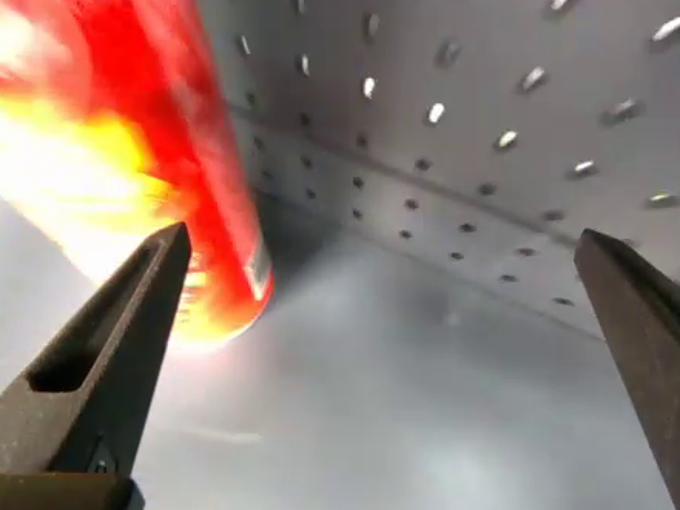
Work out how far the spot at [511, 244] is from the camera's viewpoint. Close to 0.224 m.
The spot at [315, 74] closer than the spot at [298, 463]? Yes
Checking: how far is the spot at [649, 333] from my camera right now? It's about 0.090 m away.
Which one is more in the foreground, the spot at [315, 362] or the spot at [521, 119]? Pretty sure it's the spot at [521, 119].
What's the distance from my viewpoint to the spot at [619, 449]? It's 0.228 m away.
